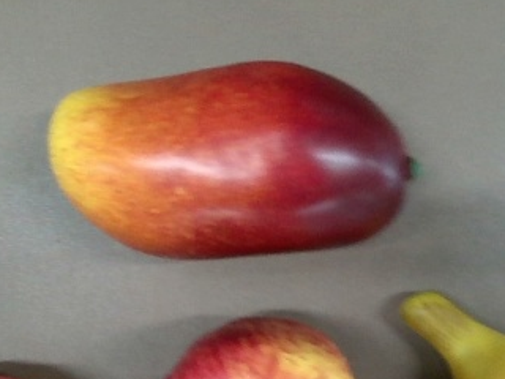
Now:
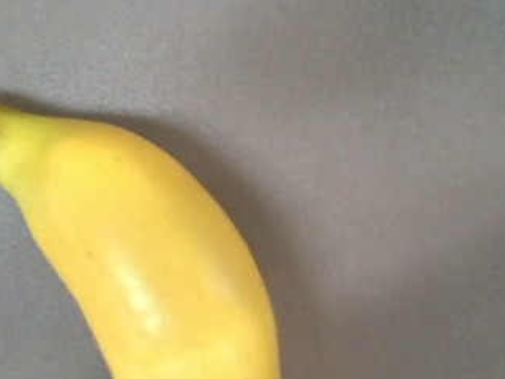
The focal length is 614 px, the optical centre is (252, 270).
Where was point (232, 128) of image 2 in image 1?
out of view
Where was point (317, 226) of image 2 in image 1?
out of view
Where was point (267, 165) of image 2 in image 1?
out of view
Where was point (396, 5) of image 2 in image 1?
out of view
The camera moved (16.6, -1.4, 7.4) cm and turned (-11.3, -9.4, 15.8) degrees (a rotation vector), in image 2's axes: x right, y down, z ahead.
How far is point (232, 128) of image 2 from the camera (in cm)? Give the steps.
Match in image 1: out of view, so can't triangulate
Depth by eye ≈ 14.9 cm
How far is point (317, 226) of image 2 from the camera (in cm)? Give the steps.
Match in image 1: out of view, so can't triangulate
Depth by eye ≈ 15.3 cm
